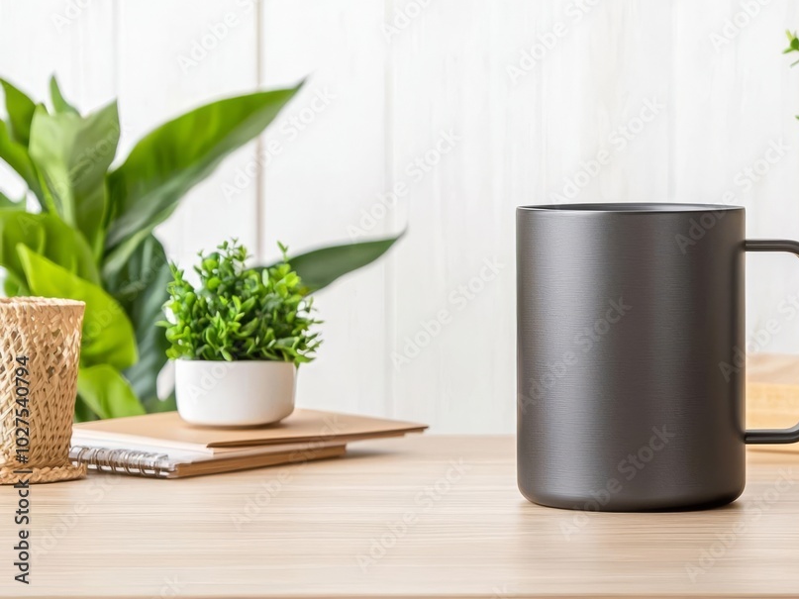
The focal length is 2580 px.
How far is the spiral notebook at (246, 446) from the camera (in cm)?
112.2
